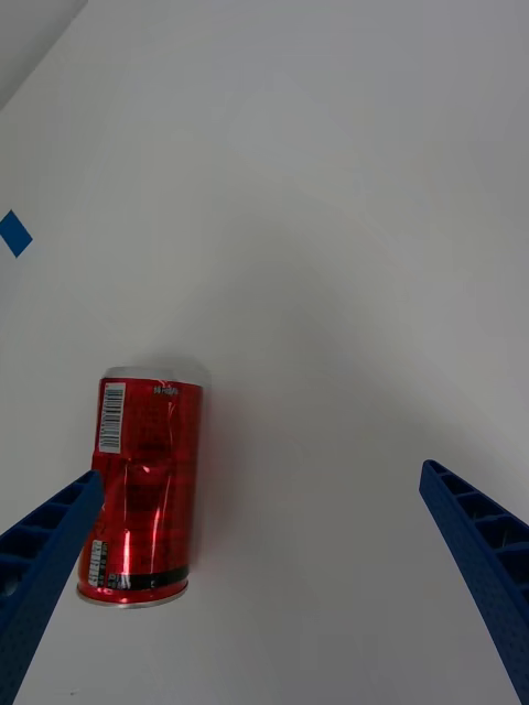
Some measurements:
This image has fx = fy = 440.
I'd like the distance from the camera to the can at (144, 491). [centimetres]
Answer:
About 19.2 centimetres
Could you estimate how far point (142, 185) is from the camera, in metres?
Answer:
About 0.283 metres
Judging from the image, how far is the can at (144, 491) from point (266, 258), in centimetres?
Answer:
About 13.8 centimetres
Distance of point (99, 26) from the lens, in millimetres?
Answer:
About 324 millimetres
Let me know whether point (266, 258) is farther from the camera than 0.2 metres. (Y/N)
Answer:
Y
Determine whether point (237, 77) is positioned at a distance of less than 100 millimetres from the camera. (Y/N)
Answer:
N
